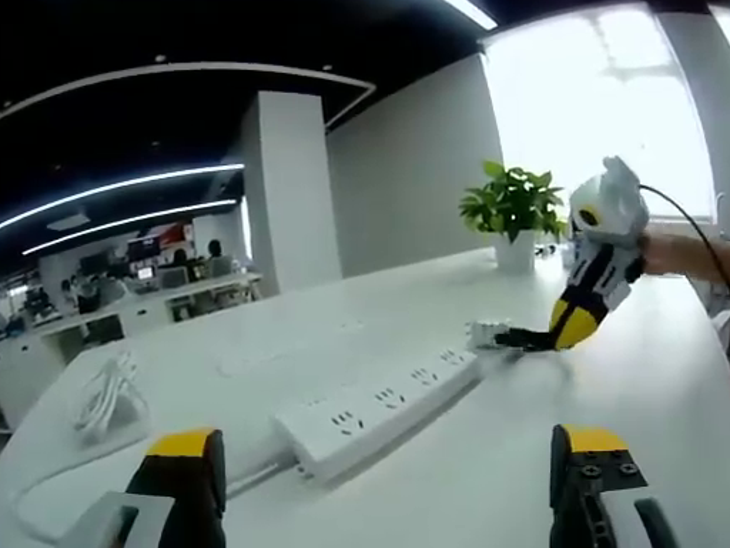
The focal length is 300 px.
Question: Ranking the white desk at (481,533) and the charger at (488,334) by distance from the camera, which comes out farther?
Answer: charger

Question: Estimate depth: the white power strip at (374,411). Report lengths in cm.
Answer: 22.2

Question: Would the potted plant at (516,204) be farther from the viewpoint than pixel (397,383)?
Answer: yes

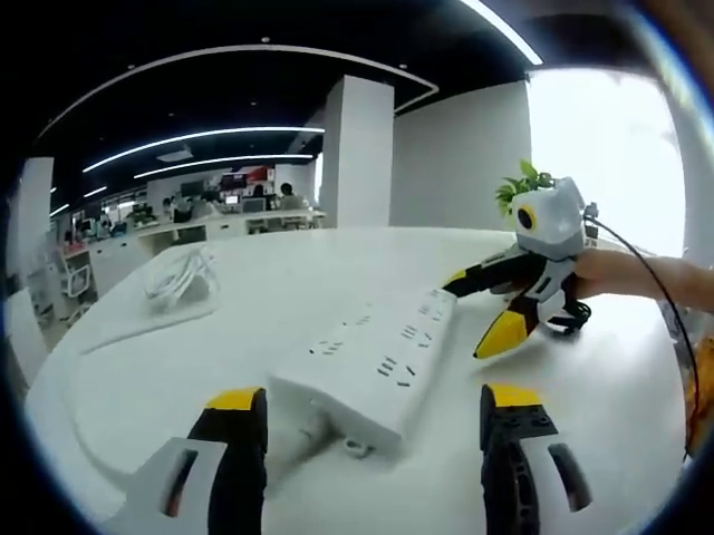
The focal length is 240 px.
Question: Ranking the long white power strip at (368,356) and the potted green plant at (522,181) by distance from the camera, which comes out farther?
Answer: potted green plant

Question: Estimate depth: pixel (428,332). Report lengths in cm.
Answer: 18.4

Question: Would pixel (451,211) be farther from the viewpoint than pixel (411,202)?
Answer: no

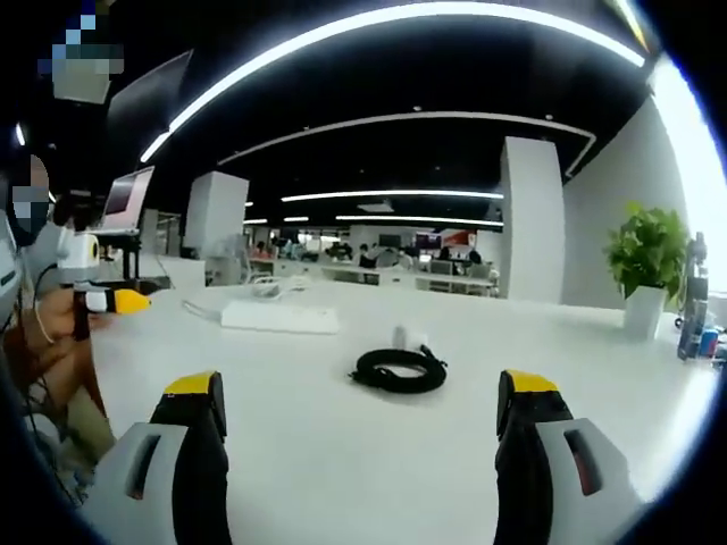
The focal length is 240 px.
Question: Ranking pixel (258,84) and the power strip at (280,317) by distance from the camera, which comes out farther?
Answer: pixel (258,84)

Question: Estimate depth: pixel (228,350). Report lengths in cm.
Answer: 27.4

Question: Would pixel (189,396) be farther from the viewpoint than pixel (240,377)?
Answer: no

